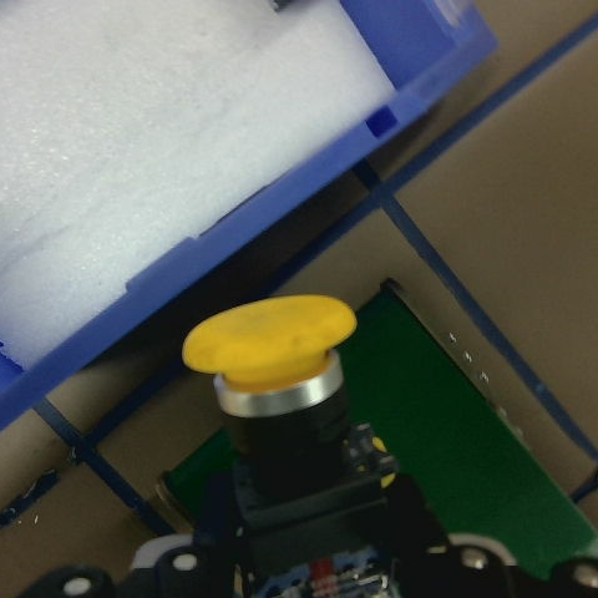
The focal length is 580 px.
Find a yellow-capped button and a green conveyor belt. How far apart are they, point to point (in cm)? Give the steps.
Yellow-capped button: pixel (269, 343), depth ≈ 13.5 cm
Green conveyor belt: pixel (482, 482), depth ≈ 30.3 cm
Offset across the image ≈ 14.2 cm
Depth offset = 30.3 − 13.5 = 16.8 cm
Distance = √(offset across the image² + depth offset²) = √(14.2² + 16.8²) = 22.0 cm
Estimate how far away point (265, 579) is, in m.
0.13
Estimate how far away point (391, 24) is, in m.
0.29
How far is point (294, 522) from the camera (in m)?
0.13
